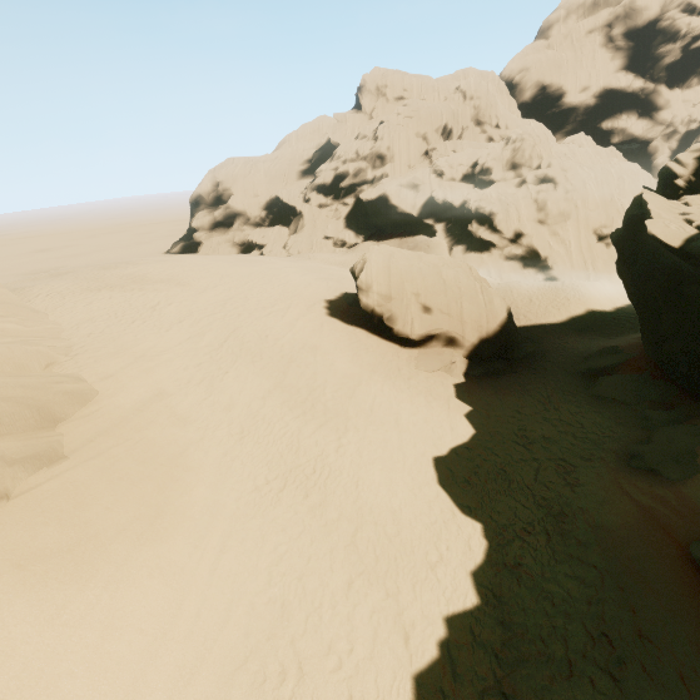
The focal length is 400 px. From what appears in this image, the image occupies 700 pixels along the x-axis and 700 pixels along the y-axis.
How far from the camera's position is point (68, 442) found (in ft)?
38.0

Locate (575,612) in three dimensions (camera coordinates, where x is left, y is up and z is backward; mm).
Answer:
(-5201, -6029, -9365)

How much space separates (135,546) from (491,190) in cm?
4419

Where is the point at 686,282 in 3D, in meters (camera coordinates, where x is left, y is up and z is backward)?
(-12.26, 2.49, -14.15)

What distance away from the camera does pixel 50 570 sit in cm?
811

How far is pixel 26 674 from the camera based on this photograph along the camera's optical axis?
6.86 m

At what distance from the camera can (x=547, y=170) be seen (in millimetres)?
38859

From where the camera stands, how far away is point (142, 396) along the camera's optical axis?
14.5m

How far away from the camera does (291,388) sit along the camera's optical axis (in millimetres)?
16375

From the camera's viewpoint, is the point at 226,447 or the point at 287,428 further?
the point at 287,428

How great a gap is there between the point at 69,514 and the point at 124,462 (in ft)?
7.25

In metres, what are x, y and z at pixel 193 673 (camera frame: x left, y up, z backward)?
(2.97, -6.14, -8.02)

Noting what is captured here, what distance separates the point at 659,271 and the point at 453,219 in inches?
1262

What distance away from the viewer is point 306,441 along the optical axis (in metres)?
13.9

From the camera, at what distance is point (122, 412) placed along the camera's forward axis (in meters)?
13.5

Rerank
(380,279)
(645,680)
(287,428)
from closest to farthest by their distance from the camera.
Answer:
(645,680) → (287,428) → (380,279)

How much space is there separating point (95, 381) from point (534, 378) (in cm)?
1947

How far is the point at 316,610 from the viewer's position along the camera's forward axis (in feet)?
30.5

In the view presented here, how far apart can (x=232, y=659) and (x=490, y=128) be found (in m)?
69.9

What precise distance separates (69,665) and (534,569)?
10.1 meters

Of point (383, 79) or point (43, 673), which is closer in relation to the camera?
point (43, 673)

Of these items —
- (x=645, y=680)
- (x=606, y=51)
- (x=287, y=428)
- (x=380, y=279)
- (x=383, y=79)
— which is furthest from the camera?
(x=606, y=51)
